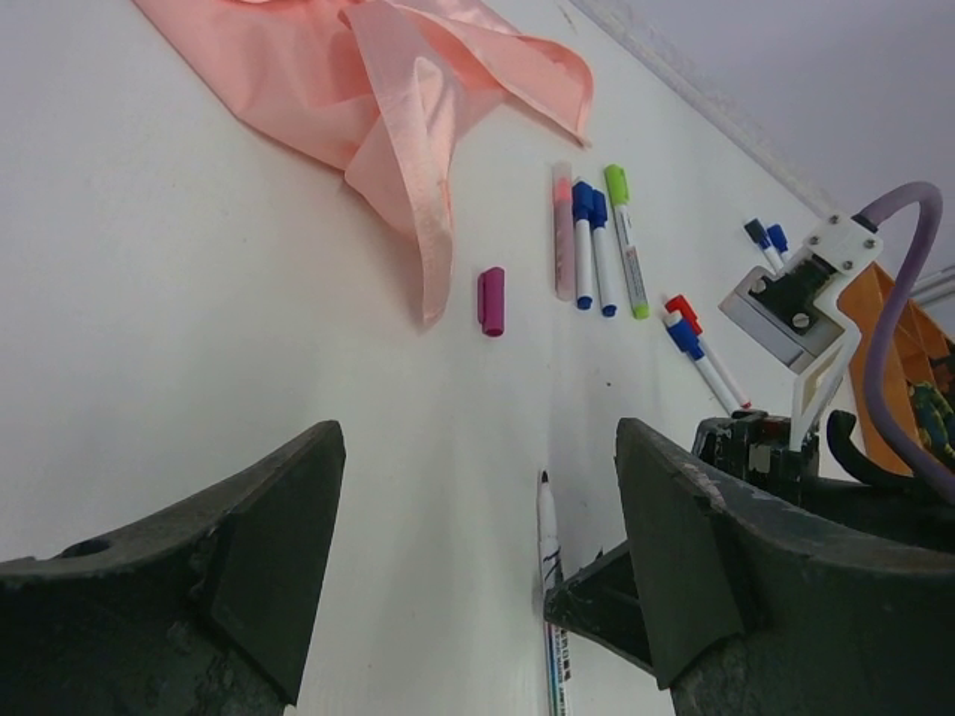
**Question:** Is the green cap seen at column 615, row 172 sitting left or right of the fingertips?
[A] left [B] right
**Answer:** B

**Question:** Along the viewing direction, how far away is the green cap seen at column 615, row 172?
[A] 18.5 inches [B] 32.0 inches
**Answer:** A

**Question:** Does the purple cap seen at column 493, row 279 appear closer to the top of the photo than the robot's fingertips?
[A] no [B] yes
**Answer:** B

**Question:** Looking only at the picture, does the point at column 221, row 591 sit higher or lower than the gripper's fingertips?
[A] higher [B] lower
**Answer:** B

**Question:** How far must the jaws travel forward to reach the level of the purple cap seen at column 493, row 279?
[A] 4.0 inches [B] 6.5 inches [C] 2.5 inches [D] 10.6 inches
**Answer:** B

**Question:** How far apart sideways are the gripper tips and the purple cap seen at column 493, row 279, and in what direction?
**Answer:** Right: 0.3 inches.

